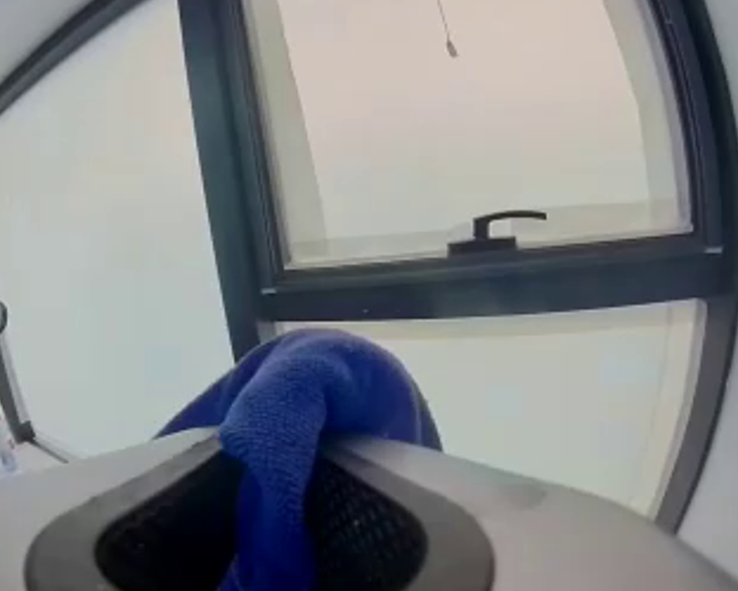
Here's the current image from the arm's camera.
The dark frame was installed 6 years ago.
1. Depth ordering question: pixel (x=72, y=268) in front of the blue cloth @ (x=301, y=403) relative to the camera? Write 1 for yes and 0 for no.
0
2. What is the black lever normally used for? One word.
Opening
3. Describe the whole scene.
A blue cloth is bunched up over a dark, mesh-like opening surrounded by grey in the foreground. Behind it is a large window with dark frames and pale panes. A black handle sits on the frame, and a thin cord hangs near the top.
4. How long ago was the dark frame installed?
6 years ago
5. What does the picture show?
A blue cloth bunched up in front of a dark-framed window with pale panes.
